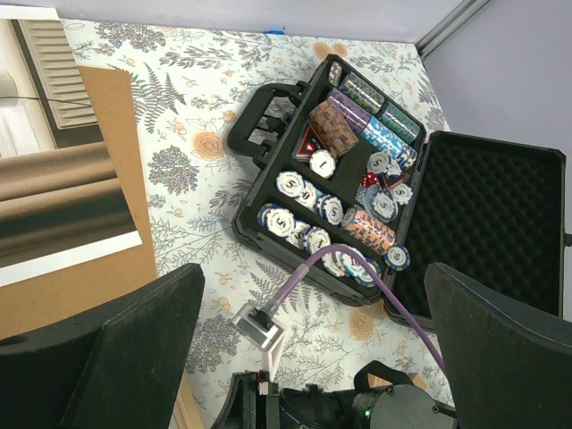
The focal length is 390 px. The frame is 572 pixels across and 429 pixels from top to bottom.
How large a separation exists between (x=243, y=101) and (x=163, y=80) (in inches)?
4.24

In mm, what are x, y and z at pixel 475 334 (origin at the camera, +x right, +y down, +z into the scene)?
(51, 32, 98)

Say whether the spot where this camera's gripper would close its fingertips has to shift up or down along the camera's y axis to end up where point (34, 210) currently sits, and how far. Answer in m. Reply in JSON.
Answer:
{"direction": "up", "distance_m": 0.024}

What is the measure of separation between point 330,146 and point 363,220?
10.9 centimetres

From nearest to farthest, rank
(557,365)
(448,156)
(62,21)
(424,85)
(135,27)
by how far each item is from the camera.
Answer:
(557,365), (62,21), (135,27), (448,156), (424,85)

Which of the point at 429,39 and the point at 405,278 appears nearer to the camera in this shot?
the point at 405,278

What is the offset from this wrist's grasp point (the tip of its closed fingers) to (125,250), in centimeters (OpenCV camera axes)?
(-18.0, 1.8, 27.4)

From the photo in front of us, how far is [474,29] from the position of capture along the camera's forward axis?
0.73m

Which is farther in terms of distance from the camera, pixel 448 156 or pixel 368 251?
pixel 448 156

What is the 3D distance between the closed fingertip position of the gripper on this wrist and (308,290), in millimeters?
366

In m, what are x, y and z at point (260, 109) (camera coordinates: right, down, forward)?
(-0.033, -0.144, 0.534)

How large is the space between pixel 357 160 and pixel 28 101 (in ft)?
1.28

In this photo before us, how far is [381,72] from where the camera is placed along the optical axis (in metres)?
0.71

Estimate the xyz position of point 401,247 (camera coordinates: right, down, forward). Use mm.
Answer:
(160, 45, 516)

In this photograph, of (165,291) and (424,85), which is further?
(424,85)

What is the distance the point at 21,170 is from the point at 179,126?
173 mm

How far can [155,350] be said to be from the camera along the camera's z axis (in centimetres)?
10.8

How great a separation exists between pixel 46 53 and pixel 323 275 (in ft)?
1.32

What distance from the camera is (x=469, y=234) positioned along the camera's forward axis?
0.53 metres

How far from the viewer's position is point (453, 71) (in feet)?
2.60

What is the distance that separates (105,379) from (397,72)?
0.76 meters

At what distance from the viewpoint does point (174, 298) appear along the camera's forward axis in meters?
0.12

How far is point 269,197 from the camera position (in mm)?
470

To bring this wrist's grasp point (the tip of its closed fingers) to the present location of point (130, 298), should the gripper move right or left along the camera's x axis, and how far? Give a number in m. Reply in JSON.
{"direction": "left", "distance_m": 0.054}

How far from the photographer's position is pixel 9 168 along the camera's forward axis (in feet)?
1.32

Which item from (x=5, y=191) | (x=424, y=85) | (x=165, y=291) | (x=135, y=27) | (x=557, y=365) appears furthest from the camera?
(x=424, y=85)

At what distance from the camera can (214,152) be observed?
0.51m
